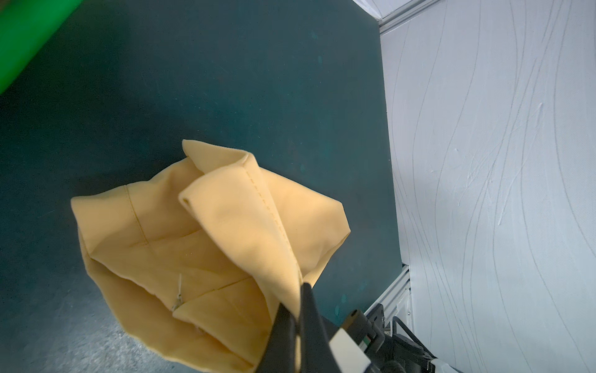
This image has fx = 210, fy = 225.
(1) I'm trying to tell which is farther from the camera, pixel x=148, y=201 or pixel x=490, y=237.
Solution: It would be pixel x=490, y=237.
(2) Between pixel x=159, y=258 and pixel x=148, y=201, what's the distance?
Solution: It's about 4.7 centimeters.
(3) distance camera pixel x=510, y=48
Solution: The camera is 45.1 centimeters from pixel x=510, y=48.
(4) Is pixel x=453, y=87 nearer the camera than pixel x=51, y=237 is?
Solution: No.
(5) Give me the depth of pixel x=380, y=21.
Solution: 60.1 centimeters.
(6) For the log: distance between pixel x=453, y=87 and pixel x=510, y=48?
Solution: They're about 11.1 centimeters apart.
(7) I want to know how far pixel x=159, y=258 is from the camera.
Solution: It's roughly 17.9 centimeters from the lens.
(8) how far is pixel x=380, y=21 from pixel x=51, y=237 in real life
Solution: That's roughly 78.1 centimeters.
